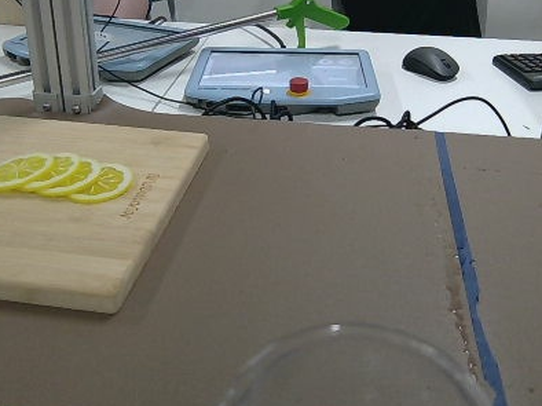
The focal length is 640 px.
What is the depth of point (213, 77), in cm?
101.7
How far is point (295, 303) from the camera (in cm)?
43.4
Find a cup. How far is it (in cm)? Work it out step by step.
Location: (356, 383)
Endpoints: (231, 383), (478, 383)
Size in pixels = 478 - 231 = 247 px
Actual size ~ 14.5 cm
Depth = focal length * actual size / size in pixels = 640 * 14.5 / 247 = 37.6 cm
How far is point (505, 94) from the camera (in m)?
1.063
